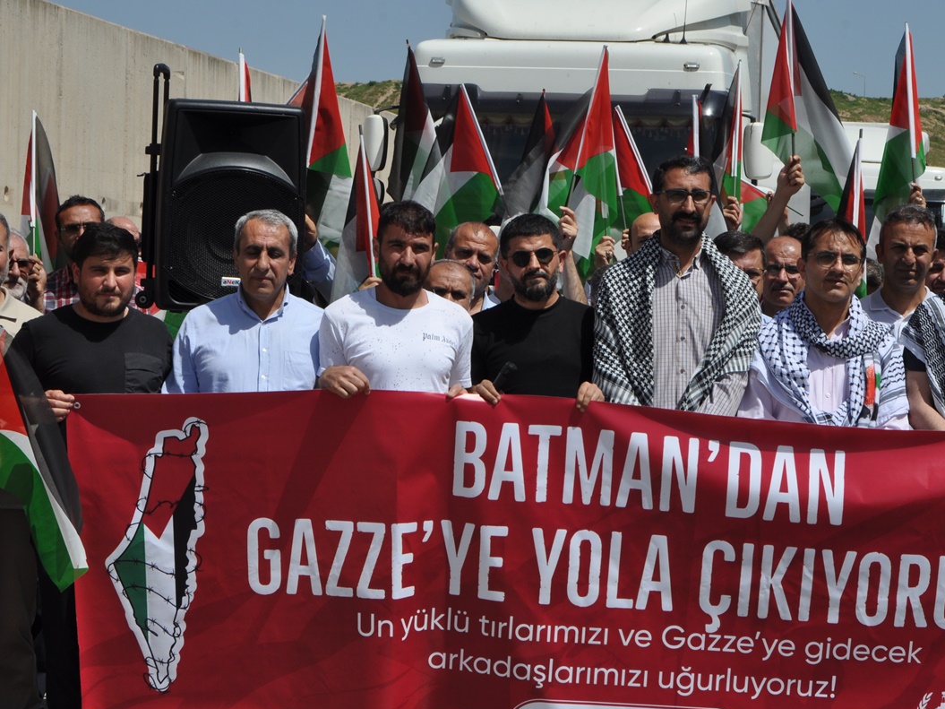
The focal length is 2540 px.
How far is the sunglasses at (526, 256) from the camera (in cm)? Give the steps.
Edges: (510, 257), (554, 253)
Real size: about 13.3 cm
Apparent size = sqrt((554 - 510)^2 + (257 - 253)^2) = 44 px
Distance from the camera = focal length * real size / apparent size = 2540 * 13.3 / 44 = 767.8 cm
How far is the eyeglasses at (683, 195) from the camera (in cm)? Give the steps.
Edges: (664, 195), (710, 195)
Real size: about 13.5 cm
Apparent size = 710 - 664 = 46 px
Distance from the camera = focal length * real size / apparent size = 2540 * 13.5 / 46 = 745.4 cm
